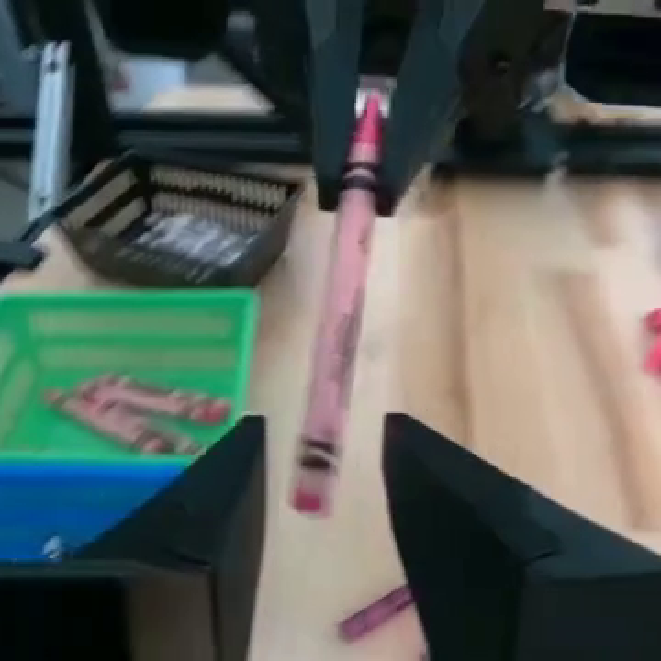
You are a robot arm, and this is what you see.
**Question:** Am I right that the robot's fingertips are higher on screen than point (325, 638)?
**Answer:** Yes

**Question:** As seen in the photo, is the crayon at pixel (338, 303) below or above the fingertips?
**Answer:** Above

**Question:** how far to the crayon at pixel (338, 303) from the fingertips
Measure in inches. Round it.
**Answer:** Approx. 1 inch

